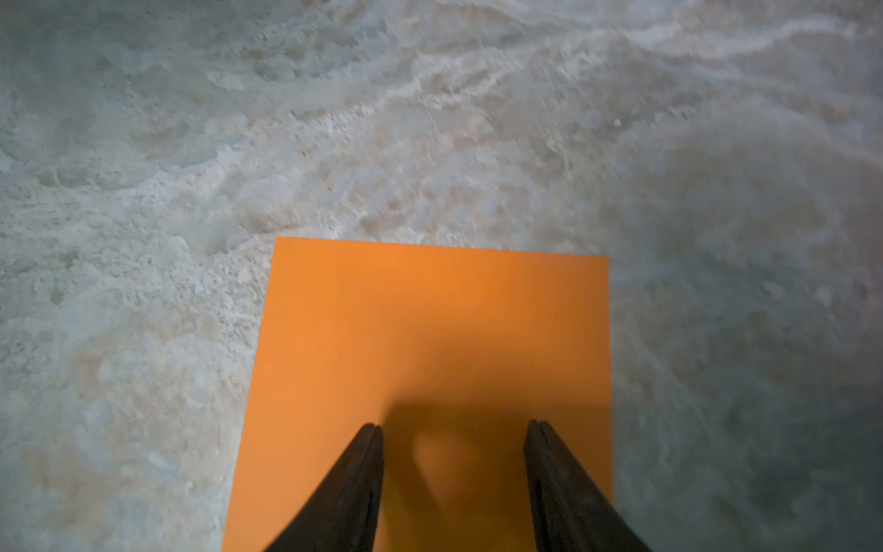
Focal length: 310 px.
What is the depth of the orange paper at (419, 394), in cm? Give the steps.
Actual size ~ 11.9 cm
Edge pixels: (249, 394), (610, 394)
Size in the image = 610 - 249 = 361 px
Distance from the camera = focal length * actual size / size in the image = 310 * 11.9 / 361 = 10.2 cm
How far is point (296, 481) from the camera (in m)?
0.097
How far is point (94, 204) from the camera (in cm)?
12.3
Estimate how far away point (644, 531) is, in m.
0.092
